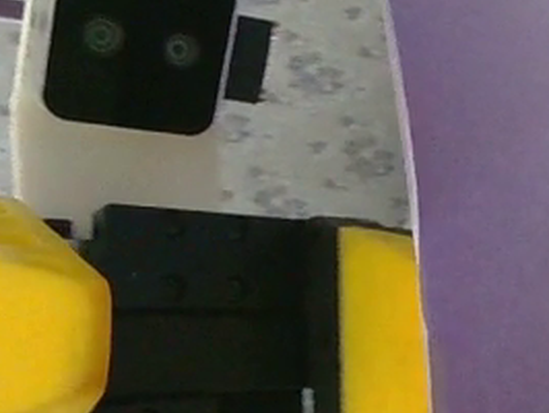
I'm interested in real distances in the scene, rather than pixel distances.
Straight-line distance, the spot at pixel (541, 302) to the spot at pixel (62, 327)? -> Approx. 0.061 metres.
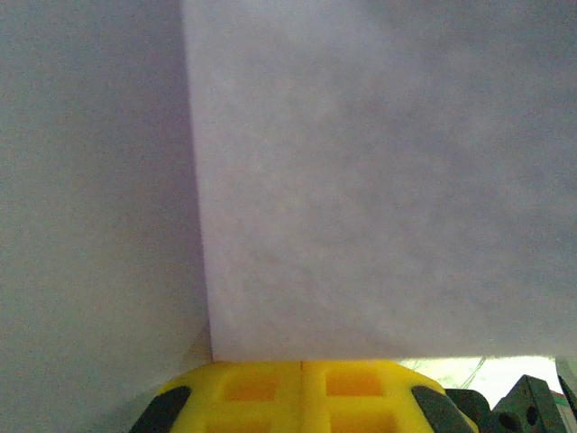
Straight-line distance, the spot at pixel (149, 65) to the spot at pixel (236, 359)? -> Approx. 0.058 metres.
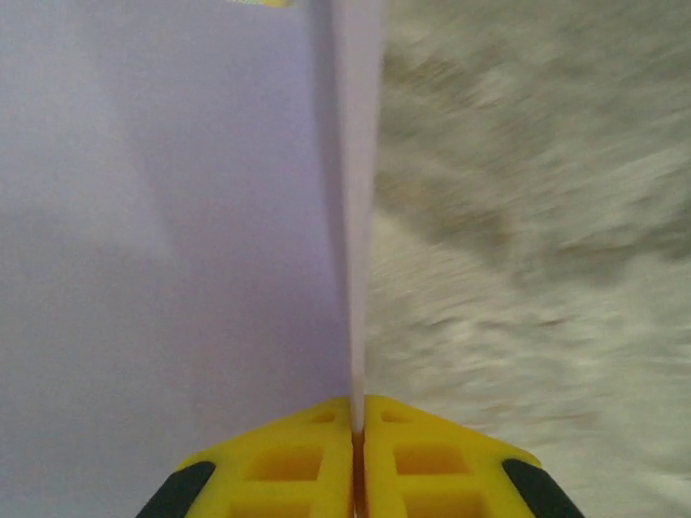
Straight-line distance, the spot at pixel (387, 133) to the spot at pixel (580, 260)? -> Approx. 0.193 metres.
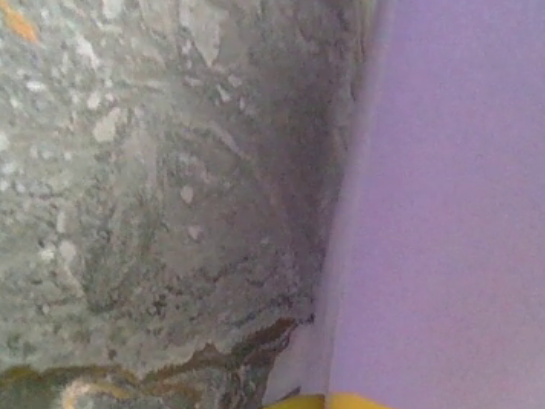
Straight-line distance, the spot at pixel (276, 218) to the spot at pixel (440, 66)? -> Approx. 0.041 metres.
